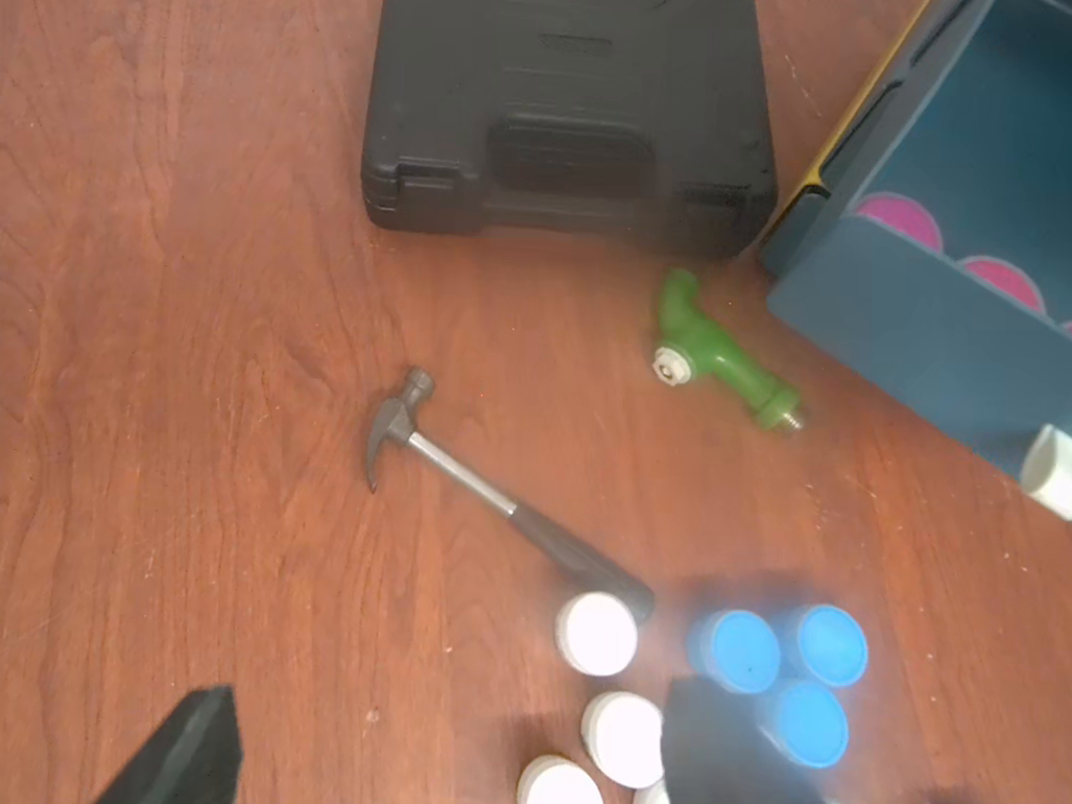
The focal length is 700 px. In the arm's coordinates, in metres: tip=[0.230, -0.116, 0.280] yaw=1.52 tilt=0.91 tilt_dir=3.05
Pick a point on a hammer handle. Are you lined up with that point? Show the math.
Hammer handle: at (566, 546)
Spot straight below the gripper: (427, 671)
Error right in the picture: about 0.069 m
Error up in the picture: about 0.054 m
Picture right, in the arm's axes = (cos(yaw), sin(yaw)) = (cos(1.52), sin(1.52)) = (0.051, 0.999)
Picture up, in the arm's axes = (-sin(yaw), cos(yaw)) = (-0.999, 0.051)
Move = error right * picture right + error up * picture up = 0.069 * (0.051, 0.999) + 0.054 * (-0.999, 0.051) = (-0.050, 0.072) m
New position = tip + move = (0.230, -0.116) + (-0.050, 0.072) = (0.180, -0.044) m
Length of the move = sqrt((-0.050)^2 + 0.072^2) = 0.088 m
Lined up (within 0.02 m)? 0.088 >= 0.02, so no
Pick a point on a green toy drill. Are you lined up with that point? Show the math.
Green toy drill: at (697, 351)
Spot straight below the gripper: (427, 671)
Error right in the picture: about 0.149 m
Error up in the picture: about 0.151 m
Picture right, in the arm's axes = (cos(yaw), sin(yaw)) = (cos(1.52), sin(1.52)) = (0.051, 0.999)
Picture up, in the arm's axes = (-sin(yaw), cos(yaw)) = (-0.999, 0.051)
Move = error right * picture right + error up * picture up = 0.149 * (0.051, 0.999) + 0.151 * (-0.999, 0.051) = (-0.143, 0.157) m
New position = tip + move = (0.230, -0.116) + (-0.143, 0.157) = (0.087, 0.041) m
Length of the move = sqrt((-0.143)^2 + 0.157^2) = 0.212 m
Lined up (within 0.02 m)? 0.212 >= 0.02, so no
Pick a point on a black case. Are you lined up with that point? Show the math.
Black case: at (566, 102)
Spot straight below the gripper: (427, 671)
Error right in the picture: about 0.073 m
Error up in the picture: about 0.274 m
Picture right, in the arm's axes = (cos(yaw), sin(yaw)) = (cos(1.52), sin(1.52)) = (0.051, 0.999)
Picture up, in the arm's axes = (-sin(yaw), cos(yaw)) = (-0.999, 0.051)
Move = error right * picture right + error up * picture up = 0.073 * (0.051, 0.999) + 0.274 * (-0.999, 0.051) = (-0.270, 0.087) m
New position = tip + move = (0.230, -0.116) + (-0.270, 0.087) = (-0.040, -0.029) m
Length of the move = sqrt((-0.270)^2 + 0.087^2) = 0.284 m
Lined up (within 0.02 m)? 0.284 >= 0.02, so no
